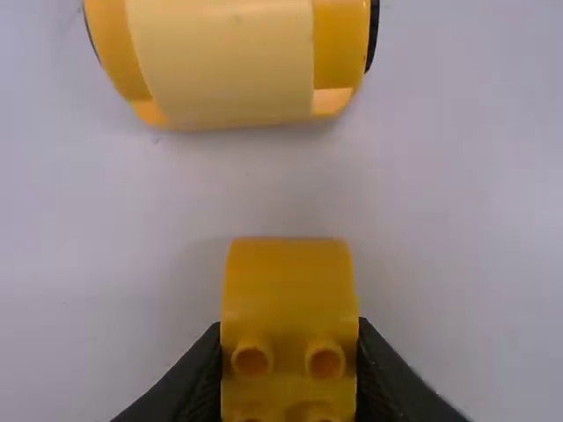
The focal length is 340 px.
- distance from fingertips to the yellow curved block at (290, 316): 2cm
